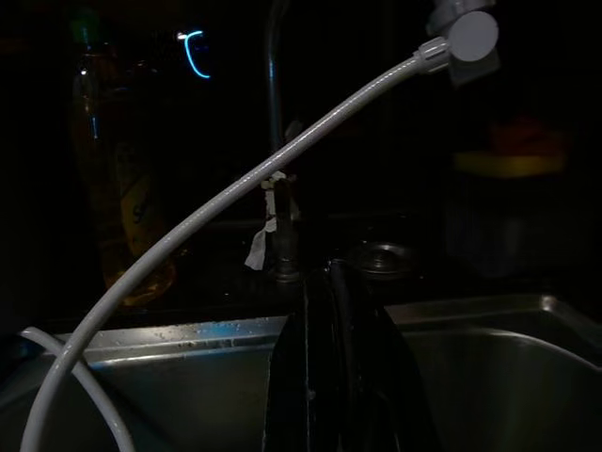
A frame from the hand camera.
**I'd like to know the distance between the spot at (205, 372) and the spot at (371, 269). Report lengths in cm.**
~19.0 centimetres

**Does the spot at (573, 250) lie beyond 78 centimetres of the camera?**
Nope

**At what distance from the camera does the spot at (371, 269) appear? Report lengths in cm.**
About 39.8 centimetres from the camera.

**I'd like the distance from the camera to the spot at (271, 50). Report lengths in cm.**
About 32.7 centimetres.

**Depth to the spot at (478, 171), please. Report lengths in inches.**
Approximately 14.8 inches.

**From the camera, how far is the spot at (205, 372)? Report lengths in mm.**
It's roughly 351 millimetres from the lens.

